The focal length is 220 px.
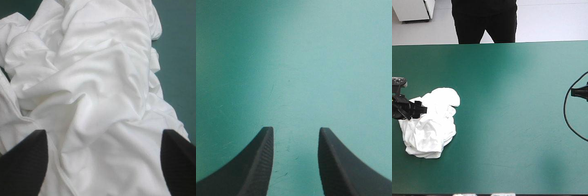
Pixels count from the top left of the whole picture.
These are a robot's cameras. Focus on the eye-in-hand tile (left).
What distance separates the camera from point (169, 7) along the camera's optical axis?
29.9cm

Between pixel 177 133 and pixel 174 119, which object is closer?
pixel 177 133

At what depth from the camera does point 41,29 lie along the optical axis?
254 mm

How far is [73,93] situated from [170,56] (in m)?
0.149

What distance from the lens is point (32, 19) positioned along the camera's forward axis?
263mm

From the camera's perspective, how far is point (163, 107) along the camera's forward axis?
0.897ft

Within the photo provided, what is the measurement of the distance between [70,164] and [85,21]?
0.143 m

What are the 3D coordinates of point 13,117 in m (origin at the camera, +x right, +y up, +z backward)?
(-0.084, -0.020, -0.230)

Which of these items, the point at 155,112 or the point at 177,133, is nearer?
the point at 177,133

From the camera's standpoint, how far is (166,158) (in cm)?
11.1

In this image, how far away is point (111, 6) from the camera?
241 millimetres

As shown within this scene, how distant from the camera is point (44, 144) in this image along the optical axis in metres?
0.115

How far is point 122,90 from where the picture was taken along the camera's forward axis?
0.750ft

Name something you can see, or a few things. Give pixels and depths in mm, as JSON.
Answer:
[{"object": "T-shirt", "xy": [92, 79], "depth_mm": 223}]

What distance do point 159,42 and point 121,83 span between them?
106 millimetres

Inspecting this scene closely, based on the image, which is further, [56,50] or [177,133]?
[56,50]

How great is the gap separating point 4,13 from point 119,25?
15.3cm

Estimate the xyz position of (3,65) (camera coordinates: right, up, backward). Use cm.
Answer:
(-11.2, 3.8, -26.9)
